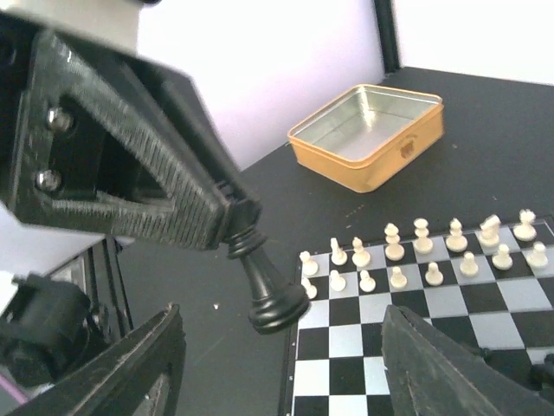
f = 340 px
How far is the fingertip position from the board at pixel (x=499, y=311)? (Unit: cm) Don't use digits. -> Twenty-eight centimetres
